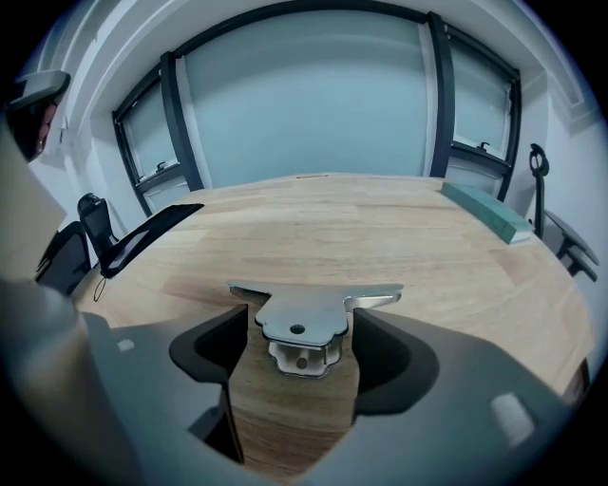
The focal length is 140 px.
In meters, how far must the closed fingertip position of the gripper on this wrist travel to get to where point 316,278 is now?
0.049

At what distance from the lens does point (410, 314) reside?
101 millimetres

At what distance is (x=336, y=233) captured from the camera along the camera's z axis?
210 mm

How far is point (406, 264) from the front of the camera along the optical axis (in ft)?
0.480

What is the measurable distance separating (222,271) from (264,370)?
0.421 feet

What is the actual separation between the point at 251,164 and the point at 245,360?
39.09 inches

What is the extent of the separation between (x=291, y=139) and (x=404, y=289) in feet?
2.933

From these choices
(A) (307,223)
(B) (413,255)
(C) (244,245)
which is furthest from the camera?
(A) (307,223)

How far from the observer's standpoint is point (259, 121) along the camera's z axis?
68.1 cm

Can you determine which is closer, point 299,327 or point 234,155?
point 299,327

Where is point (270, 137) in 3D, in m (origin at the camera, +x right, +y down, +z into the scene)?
(-0.185, -0.604, 0.733)

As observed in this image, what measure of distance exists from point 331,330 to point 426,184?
565 millimetres

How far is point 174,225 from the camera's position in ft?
1.033

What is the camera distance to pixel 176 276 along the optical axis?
16.6 cm

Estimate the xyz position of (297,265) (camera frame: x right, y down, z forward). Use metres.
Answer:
(-0.004, 0.031, 0.167)

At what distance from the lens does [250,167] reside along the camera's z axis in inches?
33.72

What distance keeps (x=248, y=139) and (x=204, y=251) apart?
84.8 centimetres

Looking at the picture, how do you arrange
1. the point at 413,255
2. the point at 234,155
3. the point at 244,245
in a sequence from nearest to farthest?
1. the point at 413,255
2. the point at 244,245
3. the point at 234,155

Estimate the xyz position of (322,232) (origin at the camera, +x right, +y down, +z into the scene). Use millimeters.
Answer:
(32, -11, 215)

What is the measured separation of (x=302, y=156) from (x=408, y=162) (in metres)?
0.664

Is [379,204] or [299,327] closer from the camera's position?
[299,327]

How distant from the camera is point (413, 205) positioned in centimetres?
26.2

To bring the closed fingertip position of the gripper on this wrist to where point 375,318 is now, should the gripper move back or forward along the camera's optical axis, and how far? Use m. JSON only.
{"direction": "back", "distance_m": 0.043}

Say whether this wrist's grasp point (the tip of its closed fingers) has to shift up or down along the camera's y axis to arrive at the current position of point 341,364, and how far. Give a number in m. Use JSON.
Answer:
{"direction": "down", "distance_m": 0.039}

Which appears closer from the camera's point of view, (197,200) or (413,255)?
(413,255)

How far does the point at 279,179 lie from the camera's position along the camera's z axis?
526 millimetres

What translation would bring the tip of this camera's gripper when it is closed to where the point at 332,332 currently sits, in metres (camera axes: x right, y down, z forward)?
(0.022, -0.006, -0.043)
